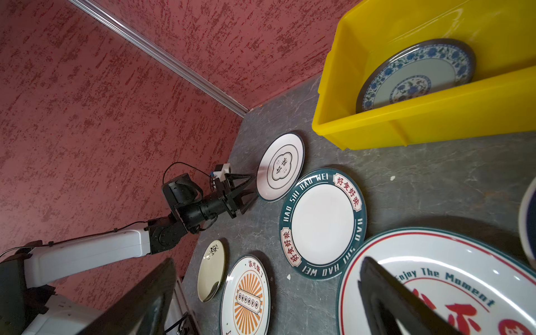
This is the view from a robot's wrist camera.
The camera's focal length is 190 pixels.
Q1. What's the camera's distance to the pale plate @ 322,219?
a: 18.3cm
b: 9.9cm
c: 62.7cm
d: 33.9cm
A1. d

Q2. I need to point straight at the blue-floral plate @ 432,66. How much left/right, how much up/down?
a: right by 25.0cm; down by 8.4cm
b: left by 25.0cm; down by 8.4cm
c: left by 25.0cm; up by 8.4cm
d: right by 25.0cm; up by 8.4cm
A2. d

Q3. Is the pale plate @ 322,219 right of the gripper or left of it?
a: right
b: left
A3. a

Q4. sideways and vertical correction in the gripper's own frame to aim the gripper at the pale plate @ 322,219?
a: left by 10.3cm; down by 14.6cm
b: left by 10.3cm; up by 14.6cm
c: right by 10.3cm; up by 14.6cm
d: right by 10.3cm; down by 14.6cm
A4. d

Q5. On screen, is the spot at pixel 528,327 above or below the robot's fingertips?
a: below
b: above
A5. a

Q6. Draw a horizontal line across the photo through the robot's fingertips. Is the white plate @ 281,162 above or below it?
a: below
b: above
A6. b

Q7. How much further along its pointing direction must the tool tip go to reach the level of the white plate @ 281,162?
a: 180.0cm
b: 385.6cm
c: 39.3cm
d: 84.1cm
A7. c

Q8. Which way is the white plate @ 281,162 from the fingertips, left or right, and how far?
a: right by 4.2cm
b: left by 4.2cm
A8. a

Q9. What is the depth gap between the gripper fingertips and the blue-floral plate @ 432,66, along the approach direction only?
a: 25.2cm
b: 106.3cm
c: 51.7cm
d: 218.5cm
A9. a

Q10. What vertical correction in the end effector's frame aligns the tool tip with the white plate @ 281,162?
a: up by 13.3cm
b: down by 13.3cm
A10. b

